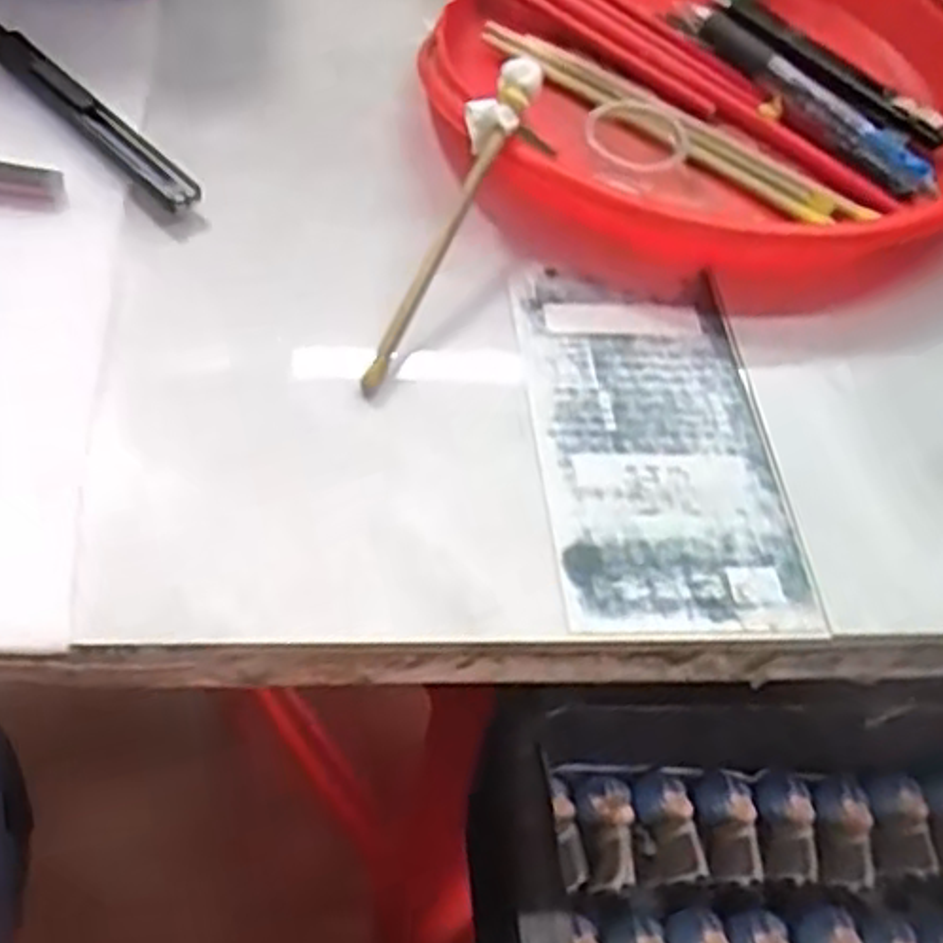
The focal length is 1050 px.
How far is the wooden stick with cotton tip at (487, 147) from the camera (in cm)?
36.8
